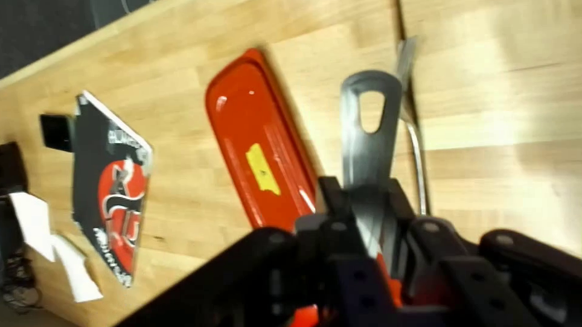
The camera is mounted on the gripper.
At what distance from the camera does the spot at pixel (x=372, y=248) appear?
166 mm
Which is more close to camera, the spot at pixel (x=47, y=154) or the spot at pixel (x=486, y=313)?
The spot at pixel (x=486, y=313)
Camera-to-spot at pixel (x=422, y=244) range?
121 mm
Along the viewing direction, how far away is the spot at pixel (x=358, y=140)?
151 mm
